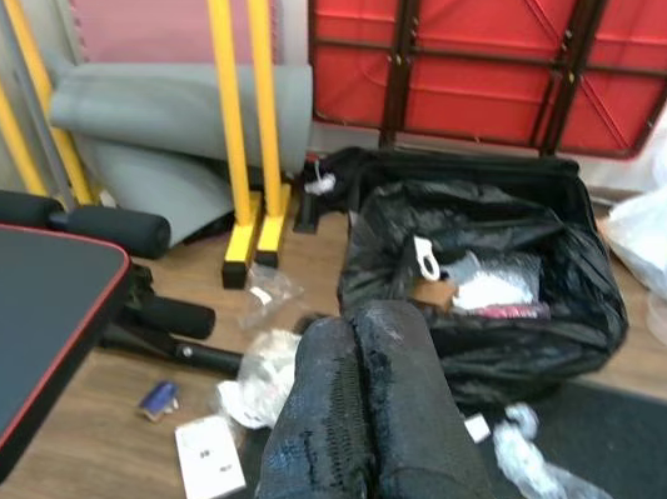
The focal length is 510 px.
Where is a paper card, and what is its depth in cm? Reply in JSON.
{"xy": [208, 458], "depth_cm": 88.2}
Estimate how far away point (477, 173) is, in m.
1.067
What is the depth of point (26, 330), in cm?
50.6
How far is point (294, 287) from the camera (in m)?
1.197
